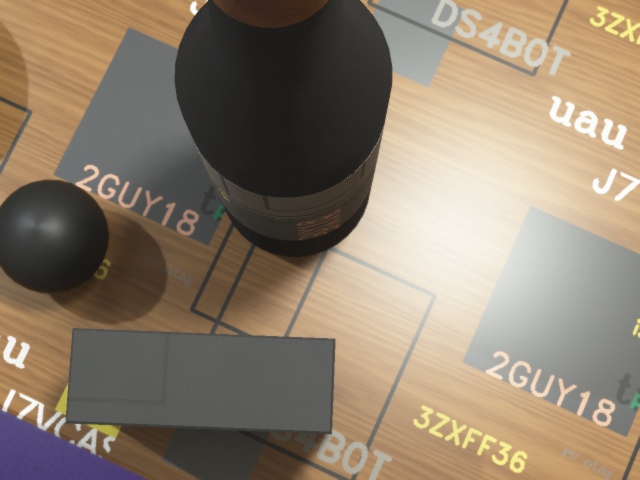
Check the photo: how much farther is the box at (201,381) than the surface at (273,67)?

That's about 4.1in.

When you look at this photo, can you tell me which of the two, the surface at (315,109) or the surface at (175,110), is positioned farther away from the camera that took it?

The surface at (175,110) lies farther out.

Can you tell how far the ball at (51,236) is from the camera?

The camera is 15.5in from the ball at (51,236).

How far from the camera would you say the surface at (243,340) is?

Its depth is about 14.0in.

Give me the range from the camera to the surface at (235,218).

It's 15.7in away.

